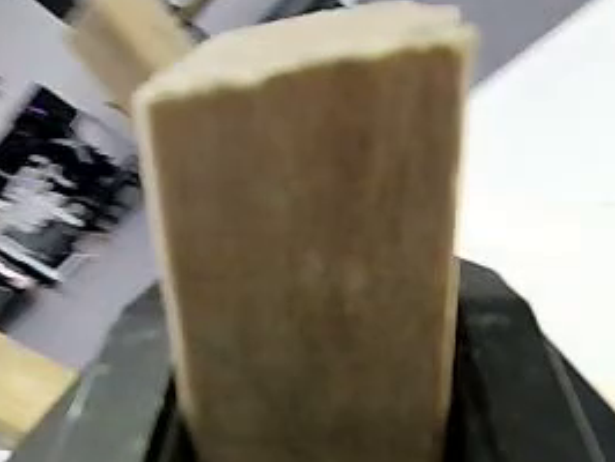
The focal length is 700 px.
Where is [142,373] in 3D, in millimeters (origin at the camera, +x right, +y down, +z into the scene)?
(-16, 13, 68)

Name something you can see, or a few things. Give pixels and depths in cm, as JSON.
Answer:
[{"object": "leg", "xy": [308, 273], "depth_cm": 6.0}]

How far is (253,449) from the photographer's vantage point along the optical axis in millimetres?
66

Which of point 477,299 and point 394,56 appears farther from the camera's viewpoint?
point 477,299

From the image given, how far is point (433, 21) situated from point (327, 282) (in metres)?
0.023

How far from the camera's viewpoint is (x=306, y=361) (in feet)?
0.205

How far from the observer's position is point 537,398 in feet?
0.204

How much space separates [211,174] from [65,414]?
0.088ft

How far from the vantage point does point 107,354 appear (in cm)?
7.2

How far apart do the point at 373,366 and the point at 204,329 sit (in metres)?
0.015

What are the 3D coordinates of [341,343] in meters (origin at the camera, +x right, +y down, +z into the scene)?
(0.003, 0.010, 0.062)

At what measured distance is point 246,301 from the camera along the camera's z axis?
0.061m

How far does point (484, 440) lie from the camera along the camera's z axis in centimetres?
6.0

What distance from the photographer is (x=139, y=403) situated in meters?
0.065

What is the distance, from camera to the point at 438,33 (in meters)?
0.054

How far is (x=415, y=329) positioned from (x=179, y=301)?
21 mm
